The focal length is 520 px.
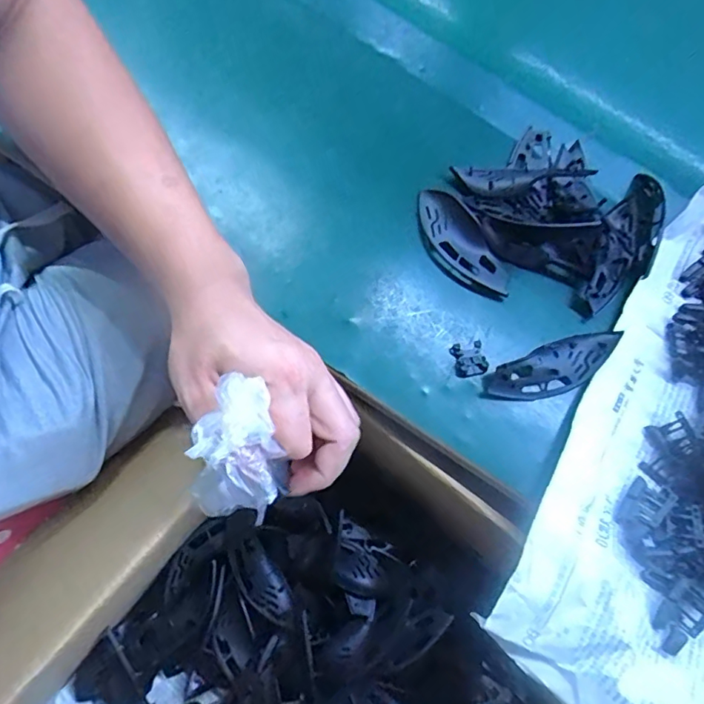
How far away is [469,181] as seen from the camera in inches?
16.56

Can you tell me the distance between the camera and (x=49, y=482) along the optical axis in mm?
398

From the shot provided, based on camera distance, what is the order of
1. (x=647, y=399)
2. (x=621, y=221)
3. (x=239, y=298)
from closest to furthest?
(x=239, y=298)
(x=647, y=399)
(x=621, y=221)

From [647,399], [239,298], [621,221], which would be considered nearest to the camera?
[239,298]

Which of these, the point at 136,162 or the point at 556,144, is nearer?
the point at 136,162

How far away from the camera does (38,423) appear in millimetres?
372

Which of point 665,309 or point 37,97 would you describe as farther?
point 665,309

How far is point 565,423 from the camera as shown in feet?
1.23

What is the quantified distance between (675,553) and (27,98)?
506 mm

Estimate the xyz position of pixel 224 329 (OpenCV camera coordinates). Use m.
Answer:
(-0.072, -0.013, 0.294)

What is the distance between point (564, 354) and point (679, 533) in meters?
0.14

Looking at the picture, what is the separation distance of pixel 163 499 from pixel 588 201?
0.39 metres

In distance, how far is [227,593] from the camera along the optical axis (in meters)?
0.44

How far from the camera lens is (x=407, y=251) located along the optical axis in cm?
40.1

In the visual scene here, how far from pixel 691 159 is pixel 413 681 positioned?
1.849 feet

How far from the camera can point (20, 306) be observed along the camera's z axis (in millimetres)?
404

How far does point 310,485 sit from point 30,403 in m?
0.22

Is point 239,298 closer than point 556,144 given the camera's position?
Yes

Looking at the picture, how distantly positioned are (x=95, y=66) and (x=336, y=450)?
0.28 m

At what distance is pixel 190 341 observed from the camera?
0.982 ft

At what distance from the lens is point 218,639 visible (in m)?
0.43

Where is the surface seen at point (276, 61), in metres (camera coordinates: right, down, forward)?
(-0.067, -0.258, 0.460)

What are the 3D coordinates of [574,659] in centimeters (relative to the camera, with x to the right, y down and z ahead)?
(13.7, 18.9, 31.9)
